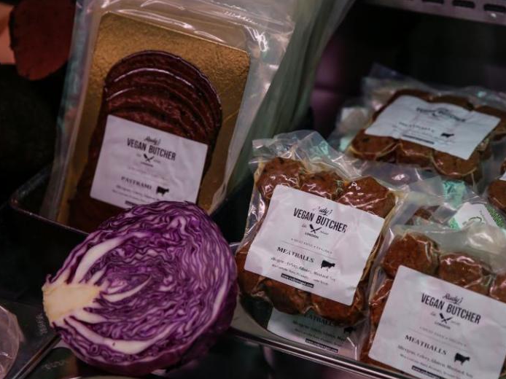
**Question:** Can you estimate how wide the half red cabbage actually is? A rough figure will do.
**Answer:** It's about 5 in across.

